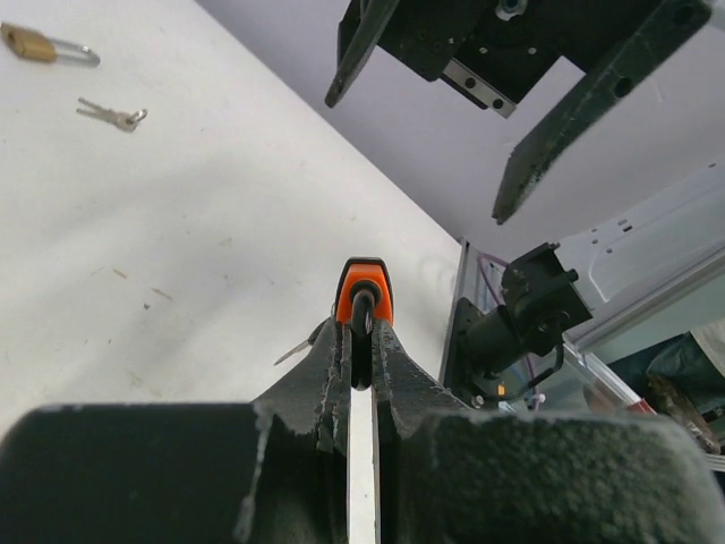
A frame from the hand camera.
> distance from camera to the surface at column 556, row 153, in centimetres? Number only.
20.0
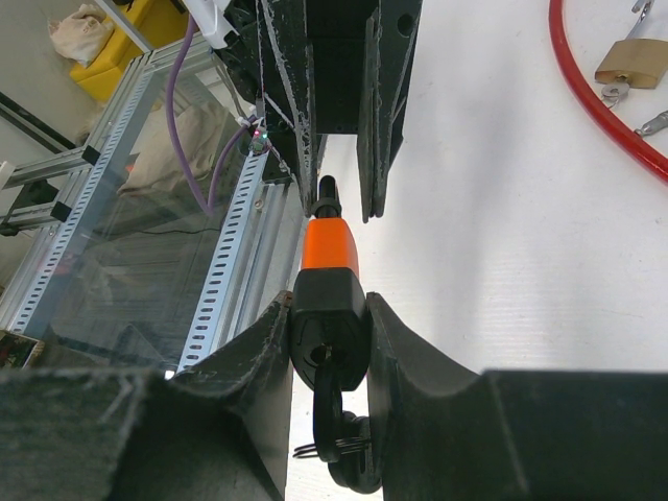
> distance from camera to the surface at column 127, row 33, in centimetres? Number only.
216.4
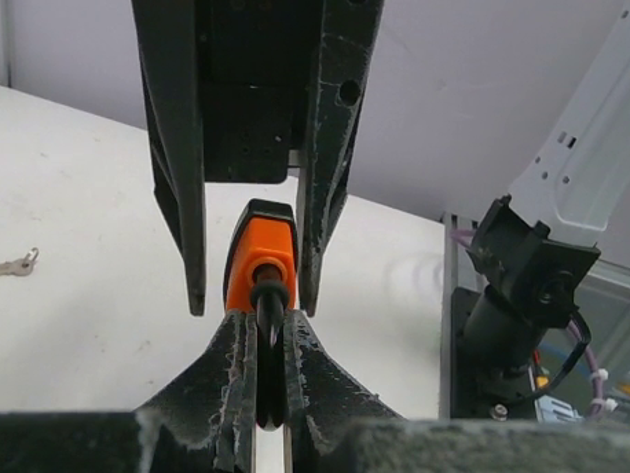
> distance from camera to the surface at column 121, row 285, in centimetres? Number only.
46.6
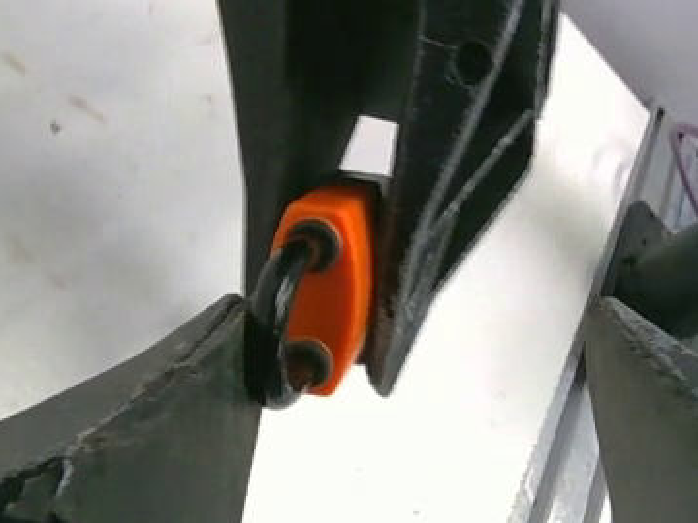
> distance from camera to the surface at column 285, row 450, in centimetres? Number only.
26.8
